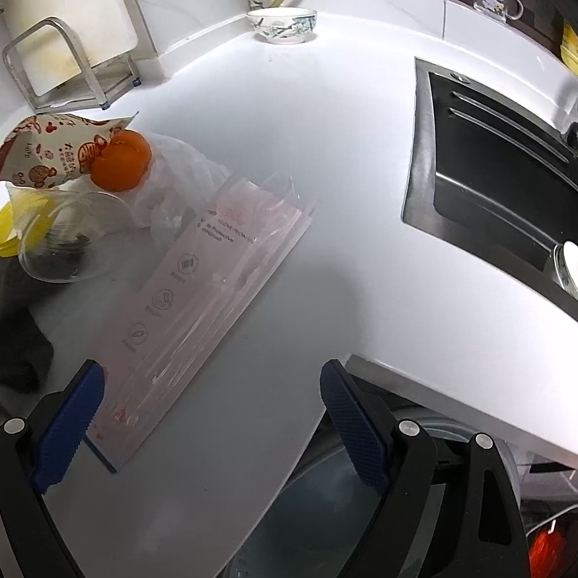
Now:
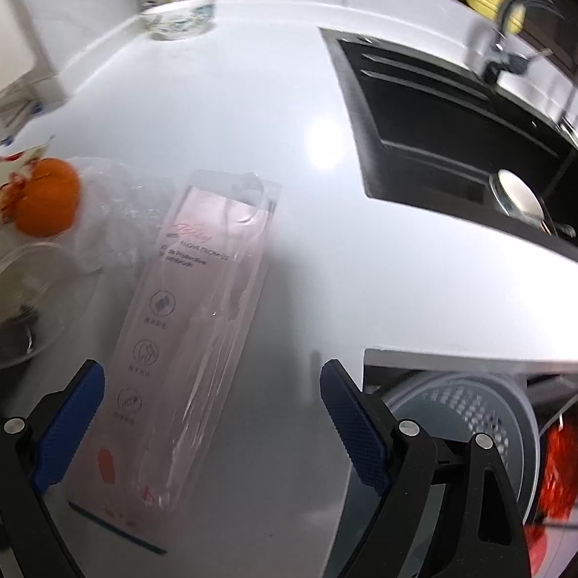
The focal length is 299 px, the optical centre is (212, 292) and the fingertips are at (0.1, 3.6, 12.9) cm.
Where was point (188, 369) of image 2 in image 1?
[189, 319]
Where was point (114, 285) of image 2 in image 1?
[156, 242]
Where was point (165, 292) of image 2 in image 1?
[192, 255]
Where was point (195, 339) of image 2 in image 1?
[201, 296]
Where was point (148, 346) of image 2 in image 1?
[166, 294]
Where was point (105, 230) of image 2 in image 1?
[161, 197]
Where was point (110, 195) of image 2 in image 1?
[173, 170]
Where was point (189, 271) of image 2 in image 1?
[217, 243]
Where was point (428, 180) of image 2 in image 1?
[484, 228]
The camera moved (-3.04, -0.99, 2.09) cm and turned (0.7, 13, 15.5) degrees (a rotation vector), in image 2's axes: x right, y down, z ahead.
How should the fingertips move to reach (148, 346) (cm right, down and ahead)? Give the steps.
Same point in image 1: (166, 294)
Lens distortion: small
Corrected for the turn = (166, 294) rotated by (-0.7, -13, -15.5) degrees = (97, 320)
Parallax in x = 97 − 148 = -51 px
Pixels from centre = 97 − 212 = -115 px
Depth = (focal length × move right − pixels from centre × move ahead) ÷ parallax = (299 × (-3.04) − (-115) × 2.09) ÷ (-51) = (-908.96 − (-240.35)) ÷ (-51) = -668.61 ÷ (-51) = 13.1 cm
Right of the camera = (x − centre x) × depth ÷ focal length = (148 − 212) × 13.1 ÷ 299 = -2.8 cm
Down from the camera = (y − centre y) × depth ÷ focal length = (346 − 292) × 13.1 ÷ 299 = 2.4 cm
From the fingertips = (right, down, depth) − fingertips = (-2.8, 2.4, 13.1) − (0.1, 3.6, 12.9) = (-2.9, -1.2, 0.2) cm
Is that point where the fingertips would close? maybe
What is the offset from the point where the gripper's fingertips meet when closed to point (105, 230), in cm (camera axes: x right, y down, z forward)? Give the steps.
Same point in image 1: (161, 197)
Lens distortion: small
Corrected for the turn = (161, 197) rotated by (-0.7, -13, -15.5) degrees = (62, 222)
Parallax in x = 62 − 105 = -43 px
Pixels from centre = 62 − 212 = -150 px
Depth = (focal length × move right − pixels from centre × move ahead) ÷ parallax = (299 × (-3.04) − (-150) × 2.09) ÷ (-43) = (-908.96 − (-313.5)) ÷ (-43) = -595.46 ÷ (-43) = 13.8 cm
Right of the camera ≈ -5.2 cm
Down from the camera ≈ -3.0 cm
From the fingertips = (right, down, depth) − fingertips = (-5.2, -3.0, 13.8) − (0.1, 3.6, 12.9) = (-5.3, -6.6, 0.9) cm
Is that point where the fingertips would close? no
